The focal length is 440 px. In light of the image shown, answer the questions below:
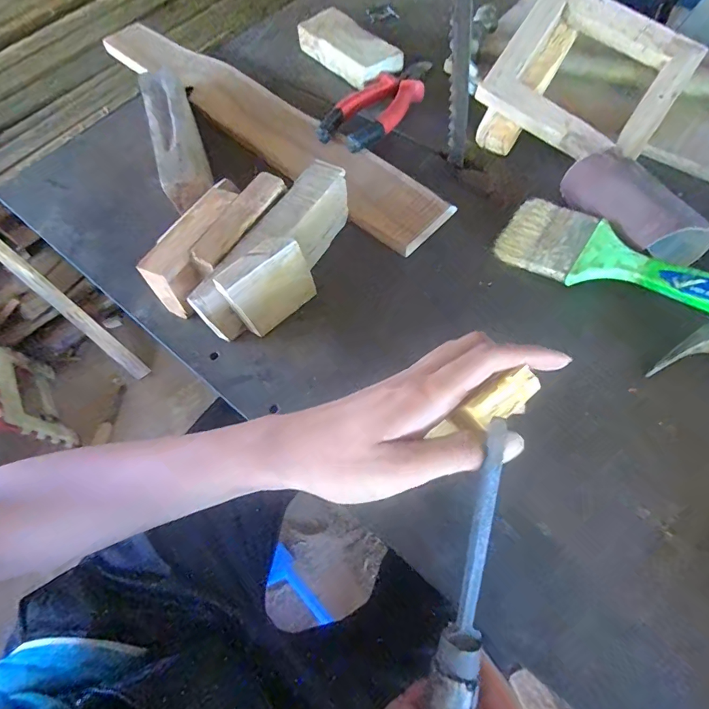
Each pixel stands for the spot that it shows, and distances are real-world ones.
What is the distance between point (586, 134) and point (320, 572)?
36.63 inches

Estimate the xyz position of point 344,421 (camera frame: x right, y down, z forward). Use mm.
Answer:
(-6, 37, 240)

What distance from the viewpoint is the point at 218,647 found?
41.0 cm

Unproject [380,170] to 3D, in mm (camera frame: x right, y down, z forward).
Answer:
(25, -176, 418)

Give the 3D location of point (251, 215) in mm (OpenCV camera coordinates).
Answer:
(-80, -108, 340)

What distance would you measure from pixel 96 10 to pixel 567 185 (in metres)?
1.375

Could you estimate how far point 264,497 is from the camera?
0.495 m

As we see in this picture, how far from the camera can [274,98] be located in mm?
494

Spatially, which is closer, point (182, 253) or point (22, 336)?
point (182, 253)

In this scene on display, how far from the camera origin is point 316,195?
0.348m

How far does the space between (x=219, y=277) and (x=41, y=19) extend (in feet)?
4.311

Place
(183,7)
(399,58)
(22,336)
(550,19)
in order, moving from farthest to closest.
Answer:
1. (183,7)
2. (22,336)
3. (399,58)
4. (550,19)

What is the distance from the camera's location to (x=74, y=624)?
0.400 meters

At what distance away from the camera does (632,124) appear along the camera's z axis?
0.403 metres

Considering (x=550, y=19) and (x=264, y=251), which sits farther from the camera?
(x=550, y=19)

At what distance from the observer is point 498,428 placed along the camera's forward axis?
22.1 cm

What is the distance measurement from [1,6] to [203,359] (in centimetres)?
130.7

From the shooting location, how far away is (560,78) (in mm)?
445

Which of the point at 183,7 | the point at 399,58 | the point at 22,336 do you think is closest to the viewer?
the point at 399,58

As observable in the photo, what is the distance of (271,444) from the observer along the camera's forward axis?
249 mm

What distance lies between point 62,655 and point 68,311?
0.954m

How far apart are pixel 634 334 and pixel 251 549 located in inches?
16.52
